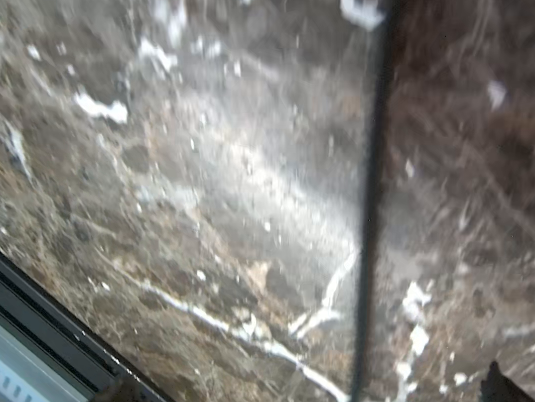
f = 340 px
For alignment with the strap at pixel (370, 180), how much vertical motion in the tool frame does the gripper need? Give it in centimeters. Format: JSON Use signs: + is down.
=> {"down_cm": -2.6}
Determine if the end effector, advanced 10 cm along its pointing direction, would still be short of the strap at pixel (370, 180). Format: JSON
=> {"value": false}
Horizontal alignment with the strap at pixel (370, 180) requires moving which way, left or right? Format: JSON
=> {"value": "right"}
